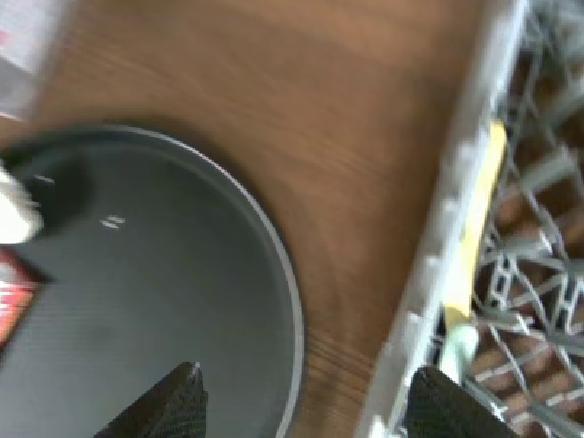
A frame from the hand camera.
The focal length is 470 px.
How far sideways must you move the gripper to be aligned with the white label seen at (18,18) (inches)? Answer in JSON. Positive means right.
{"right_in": -9.3}
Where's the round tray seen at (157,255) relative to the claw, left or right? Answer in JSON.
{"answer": "left"}
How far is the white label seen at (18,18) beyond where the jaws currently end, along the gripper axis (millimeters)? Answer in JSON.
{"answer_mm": 339}
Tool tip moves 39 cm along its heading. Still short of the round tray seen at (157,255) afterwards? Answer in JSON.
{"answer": false}
